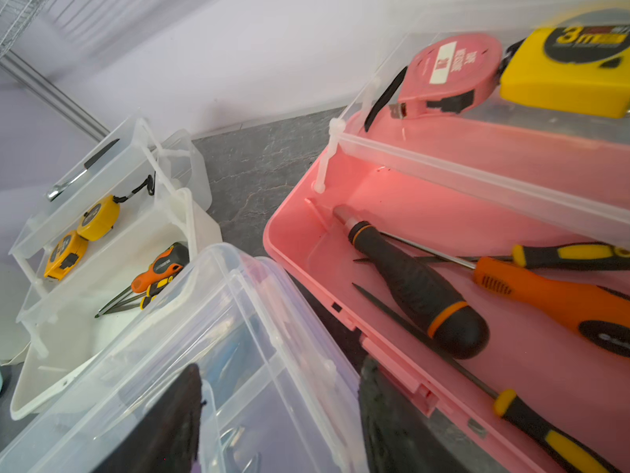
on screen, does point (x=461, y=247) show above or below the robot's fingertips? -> above
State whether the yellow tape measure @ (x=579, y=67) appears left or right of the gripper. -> right
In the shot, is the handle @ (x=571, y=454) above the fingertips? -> no
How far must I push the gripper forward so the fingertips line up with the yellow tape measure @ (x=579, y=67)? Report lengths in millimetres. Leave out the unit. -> 93
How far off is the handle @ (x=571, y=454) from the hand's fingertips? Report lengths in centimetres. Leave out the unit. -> 16
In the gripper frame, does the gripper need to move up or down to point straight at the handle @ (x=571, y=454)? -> down
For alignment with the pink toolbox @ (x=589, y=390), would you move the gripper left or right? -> right
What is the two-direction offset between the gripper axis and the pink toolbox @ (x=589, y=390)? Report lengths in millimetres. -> right by 175 / down by 53
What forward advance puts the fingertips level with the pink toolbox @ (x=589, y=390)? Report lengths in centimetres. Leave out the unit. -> 3
